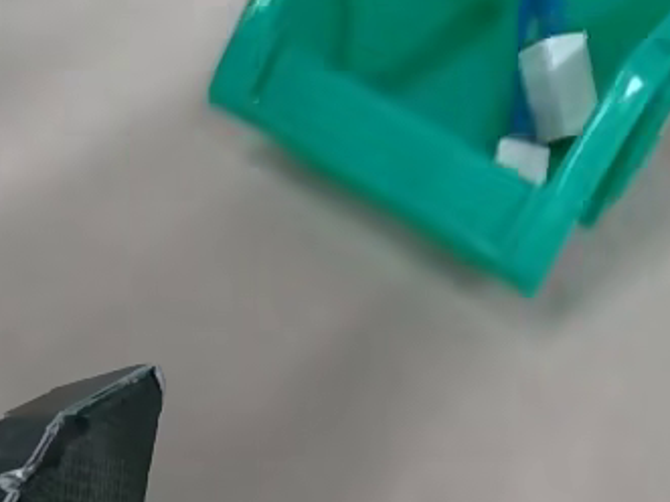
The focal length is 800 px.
Prompt: What distance separates the surface at (332,397) from the camera?
Response: about 212 millimetres

Prompt: Give the depth of the surface at (116,399) relative to the camera.
Response: about 87 millimetres

Prompt: distance camera the surface at (55,183)
Response: about 255 millimetres

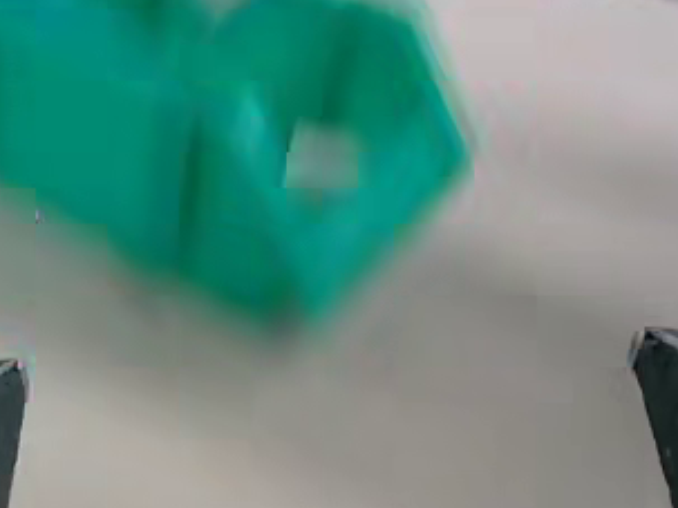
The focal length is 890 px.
Prompt: What distance separates the surface at (321,45) from the camera?
Response: about 332 millimetres

Prompt: Give the depth of the surface at (202,242) relative to the camera.
Response: about 251 millimetres

Prompt: distance camera the surface at (12,365)
Response: about 94 millimetres

